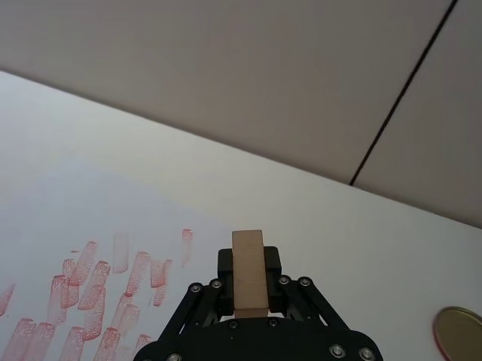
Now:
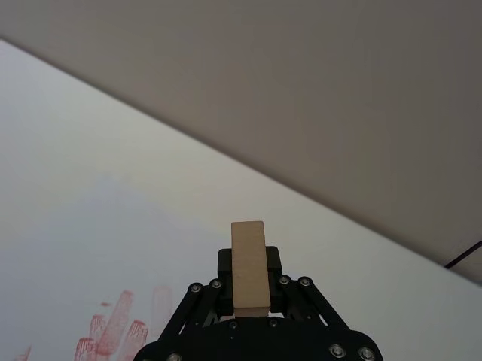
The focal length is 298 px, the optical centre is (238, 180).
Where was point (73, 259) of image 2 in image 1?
[43, 223]
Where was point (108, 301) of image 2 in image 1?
[77, 249]
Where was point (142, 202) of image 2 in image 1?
[100, 176]
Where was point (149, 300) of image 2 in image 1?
[110, 245]
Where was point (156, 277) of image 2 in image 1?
[115, 229]
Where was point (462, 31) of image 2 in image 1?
out of view
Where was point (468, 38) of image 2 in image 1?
out of view
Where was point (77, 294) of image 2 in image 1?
[50, 247]
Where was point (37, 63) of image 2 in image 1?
out of view
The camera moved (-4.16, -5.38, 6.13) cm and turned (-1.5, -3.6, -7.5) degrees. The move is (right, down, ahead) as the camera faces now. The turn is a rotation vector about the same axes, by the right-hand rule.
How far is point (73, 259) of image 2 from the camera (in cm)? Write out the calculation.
Match in image 1: (43, 223)
Lens distortion: small
Corrected for the turn = (43, 223) rotated by (1.5, 3.6, 7.5) degrees = (66, 190)
Disparity in y = 190 - 259 = -69 px
Pixels from centre = 190 - 180 = 10 px
Depth = (focal length × move down - pixels from centre × move ahead) / disparity = (298 × (-5.38) - 10 × 6.13) / (-69) = (-1603.24 - 61.3) / (-69) = -1664.54 / (-69) = 24.1 cm
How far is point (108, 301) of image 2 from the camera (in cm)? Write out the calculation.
Match in image 1: (77, 249)
Lens distortion: small
Corrected for the turn = (77, 249) rotated by (1.5, 3.6, 7.5) degrees = (94, 219)
Disparity in y = 219 - 301 = -82 px
Pixels from centre = 219 - 180 = 39 px
Depth = (focal length × move down - pixels from centre × move ahead) / disparity = (298 × (-5.38) - 39 × 6.13) / (-82) = (-1603.24 - 239.07) / (-82) = -1842.31 / (-82) = 22.5 cm
